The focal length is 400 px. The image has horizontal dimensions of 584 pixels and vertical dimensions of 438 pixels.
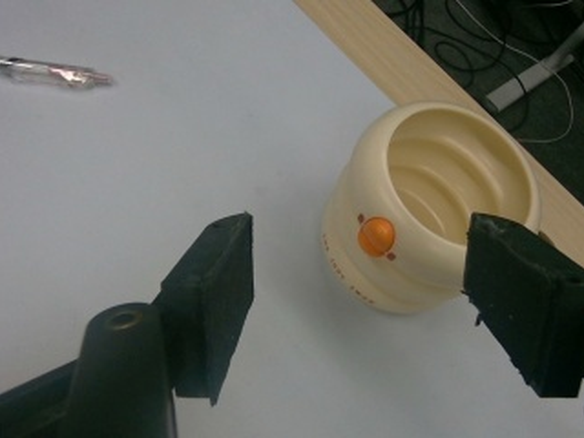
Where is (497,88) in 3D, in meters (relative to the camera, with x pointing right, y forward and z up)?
(0.670, 1.237, 0.426)

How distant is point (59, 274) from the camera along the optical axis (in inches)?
9.29

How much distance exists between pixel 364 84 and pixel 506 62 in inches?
49.74

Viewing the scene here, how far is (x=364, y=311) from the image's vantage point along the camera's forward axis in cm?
25.4

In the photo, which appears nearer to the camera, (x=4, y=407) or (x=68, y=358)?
(x=4, y=407)

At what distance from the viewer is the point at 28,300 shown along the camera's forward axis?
228 mm

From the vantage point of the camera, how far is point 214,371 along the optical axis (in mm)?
73

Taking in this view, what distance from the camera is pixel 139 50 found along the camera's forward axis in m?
0.310

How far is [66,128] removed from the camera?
10.78 inches

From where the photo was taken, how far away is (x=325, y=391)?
0.231 metres

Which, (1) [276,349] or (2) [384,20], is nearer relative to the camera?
(1) [276,349]

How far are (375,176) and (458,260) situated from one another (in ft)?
0.177

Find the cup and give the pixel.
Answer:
(427,214)

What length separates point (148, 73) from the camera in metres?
0.303

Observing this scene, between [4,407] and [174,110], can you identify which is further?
[174,110]

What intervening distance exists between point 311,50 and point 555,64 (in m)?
1.355

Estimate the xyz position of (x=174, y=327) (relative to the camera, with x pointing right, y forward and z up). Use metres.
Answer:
(-0.020, 0.070, -0.019)

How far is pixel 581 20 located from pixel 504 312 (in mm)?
1866
